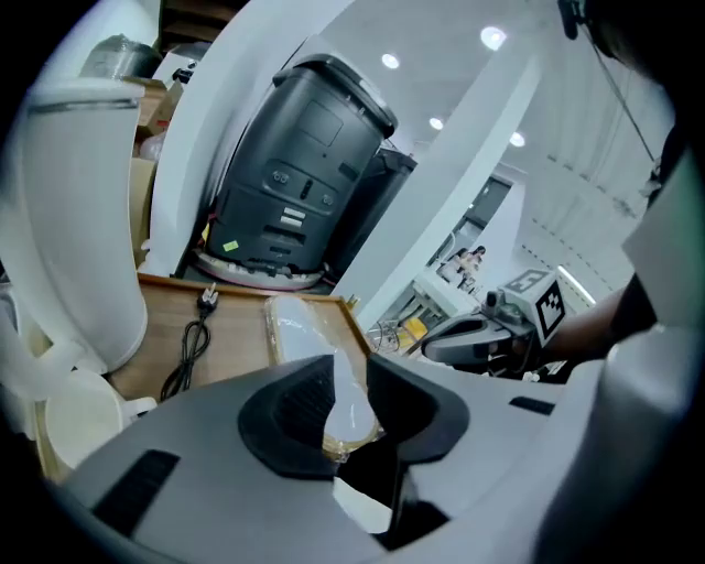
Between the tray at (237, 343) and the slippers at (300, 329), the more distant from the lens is the slippers.
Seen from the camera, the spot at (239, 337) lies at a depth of 22 cm.
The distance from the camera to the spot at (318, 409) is 8 cm.
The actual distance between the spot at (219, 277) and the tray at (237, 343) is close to 58 cm.
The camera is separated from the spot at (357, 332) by 37 cm.
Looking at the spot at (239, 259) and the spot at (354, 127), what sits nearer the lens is the spot at (354, 127).
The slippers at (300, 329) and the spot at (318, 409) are 20 cm apart.
